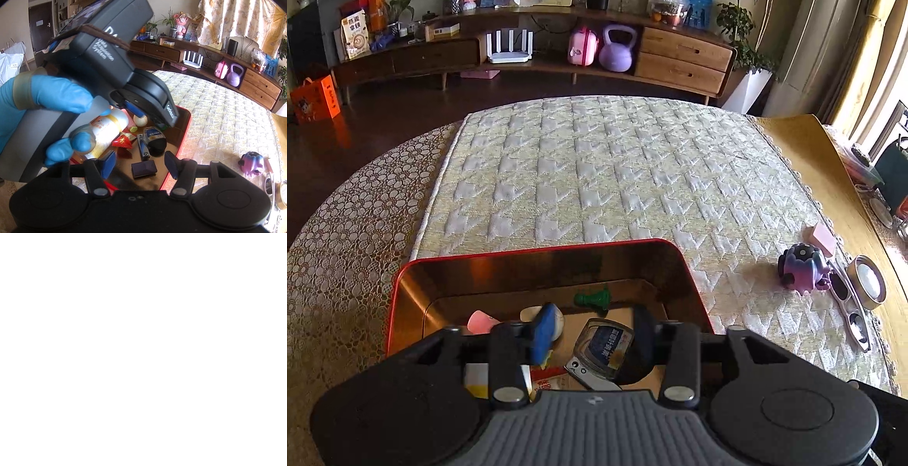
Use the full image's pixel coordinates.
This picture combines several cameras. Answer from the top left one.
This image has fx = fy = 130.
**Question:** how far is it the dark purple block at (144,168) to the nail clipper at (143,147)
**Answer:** around 4.3 centimetres

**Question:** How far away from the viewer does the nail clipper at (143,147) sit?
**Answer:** around 22.9 centimetres

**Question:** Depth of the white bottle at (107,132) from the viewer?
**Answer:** around 21.0 centimetres

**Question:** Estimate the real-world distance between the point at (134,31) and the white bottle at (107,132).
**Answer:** around 16.2 centimetres

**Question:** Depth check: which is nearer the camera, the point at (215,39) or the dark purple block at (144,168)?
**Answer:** the dark purple block at (144,168)

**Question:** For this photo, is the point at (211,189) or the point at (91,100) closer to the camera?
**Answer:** the point at (211,189)

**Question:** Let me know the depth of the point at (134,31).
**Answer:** around 7.7 centimetres

